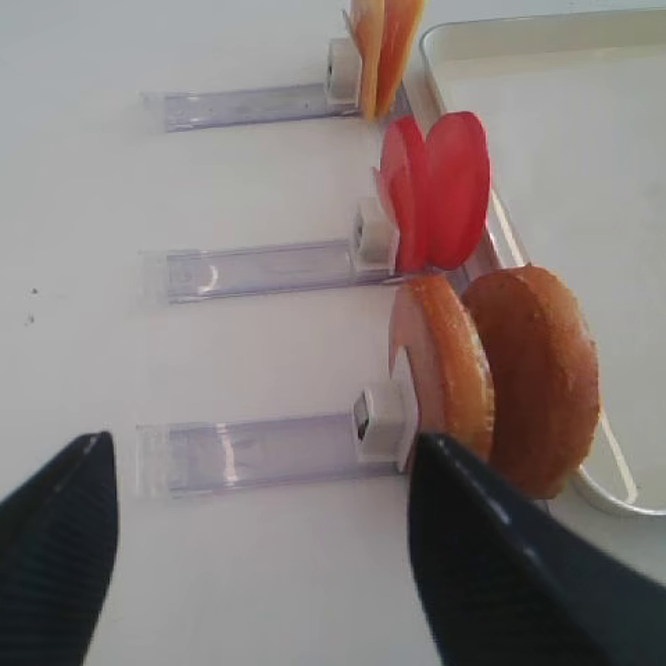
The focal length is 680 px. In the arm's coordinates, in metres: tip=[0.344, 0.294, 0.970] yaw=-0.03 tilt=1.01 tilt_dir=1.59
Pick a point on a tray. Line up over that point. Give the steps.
Tray: at (584, 100)
Going straight down, the gripper lands at: (296, 655)
Offset right in the picture ~ 0.213 m
Offset up in the picture ~ 0.338 m
Picture right, in the arm's axes = (cos(yaw), sin(yaw)) = (cos(-0.03), sin(-0.03)) = (1.000, -0.030)
Picture up, in the arm's axes = (-sin(yaw), cos(yaw)) = (0.030, 1.000)
Move = offset right * picture right + offset up * picture up = 0.213 * (1.000, -0.030) + 0.338 * (0.030, 1.000) = (0.223, 0.332) m
Goal = tip + move = (0.344, 0.294) + (0.223, 0.332) = (0.567, 0.626) m
Distance to move = sqrt(0.223**2 + 0.332**2) = 0.400 m
Lined up before moving (within 0.02 m)? 0.400 >= 0.02, so no
